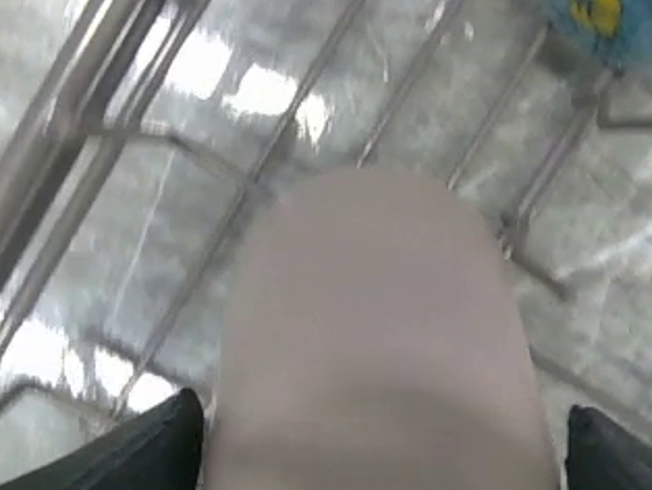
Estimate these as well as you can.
Q: Estimate how far from the lens the spot at pixel (611, 162) is.
A: Estimated at 11.9 inches.
Q: depth of the spot at pixel (540, 158)
A: About 11.8 inches from the camera.
Q: What is the distance between the spot at pixel (192, 464) and the spot at pixel (208, 125), measured point to point?
A: About 6.6 inches apart.
Q: Given 20 inches, is the spot at pixel (318, 40) nearer the camera than that? (yes/no)
A: yes
Q: Which one is closer up, the spot at pixel (192, 464) or the spot at pixel (208, 104)?
A: Should be the spot at pixel (192, 464).
